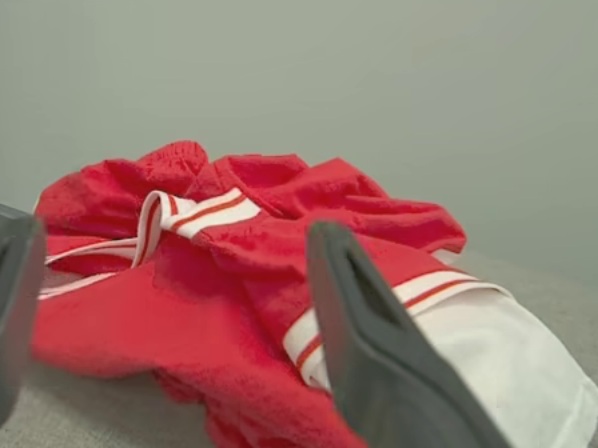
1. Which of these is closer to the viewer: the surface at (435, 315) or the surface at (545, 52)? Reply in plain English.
It's the surface at (435, 315).
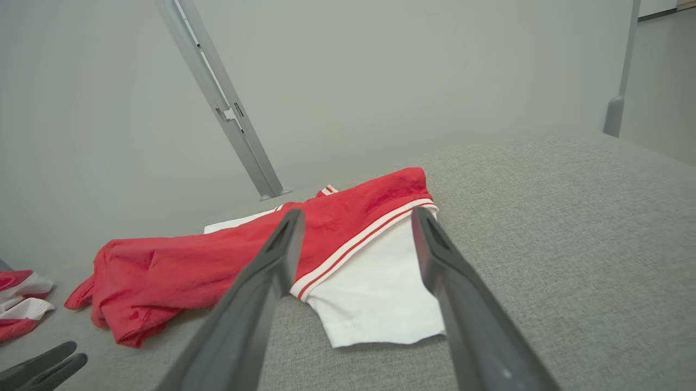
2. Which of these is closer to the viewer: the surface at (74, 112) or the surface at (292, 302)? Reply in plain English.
It's the surface at (292, 302).
